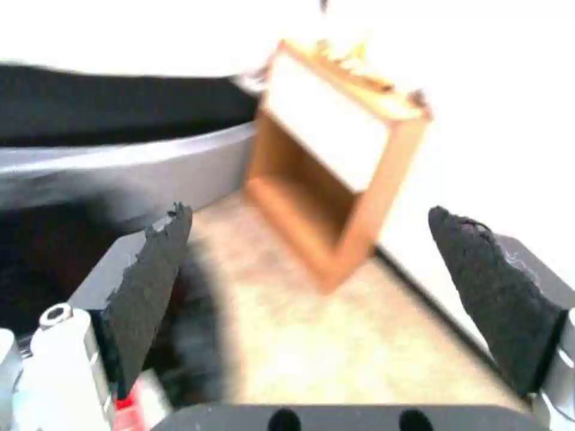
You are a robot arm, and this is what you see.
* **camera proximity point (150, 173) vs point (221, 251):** Point (150, 173).
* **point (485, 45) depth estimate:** 78.3 centimeters.
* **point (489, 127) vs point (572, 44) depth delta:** 12.9 centimeters.
